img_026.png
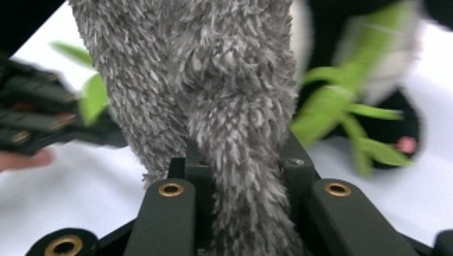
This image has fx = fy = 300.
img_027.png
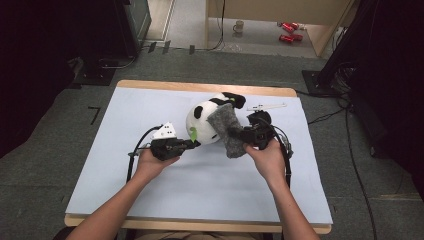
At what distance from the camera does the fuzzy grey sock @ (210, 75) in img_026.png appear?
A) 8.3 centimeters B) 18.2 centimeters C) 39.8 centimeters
A
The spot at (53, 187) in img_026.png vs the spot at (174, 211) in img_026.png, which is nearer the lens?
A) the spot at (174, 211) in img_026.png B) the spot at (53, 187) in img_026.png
A
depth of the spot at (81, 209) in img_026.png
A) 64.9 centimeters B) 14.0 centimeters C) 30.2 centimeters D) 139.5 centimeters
C
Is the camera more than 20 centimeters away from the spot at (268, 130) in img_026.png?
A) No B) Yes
A
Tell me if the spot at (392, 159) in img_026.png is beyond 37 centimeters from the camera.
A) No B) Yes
A
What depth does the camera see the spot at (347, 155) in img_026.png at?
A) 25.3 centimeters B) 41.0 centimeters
A
